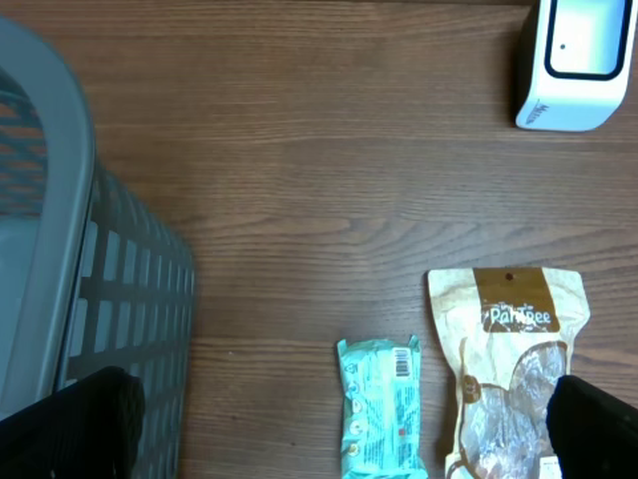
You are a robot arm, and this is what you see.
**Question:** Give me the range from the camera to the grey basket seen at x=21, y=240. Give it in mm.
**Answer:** Roughly 412 millimetres.

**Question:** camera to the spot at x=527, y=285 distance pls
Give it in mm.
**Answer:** Roughly 395 millimetres from the viewpoint.

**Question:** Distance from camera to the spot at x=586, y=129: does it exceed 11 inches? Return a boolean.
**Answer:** true

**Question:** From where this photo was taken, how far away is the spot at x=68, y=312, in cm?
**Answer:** Depth: 13.9 centimetres.

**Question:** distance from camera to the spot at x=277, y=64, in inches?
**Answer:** Somewhere near 18.8 inches.

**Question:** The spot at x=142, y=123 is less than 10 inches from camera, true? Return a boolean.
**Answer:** false

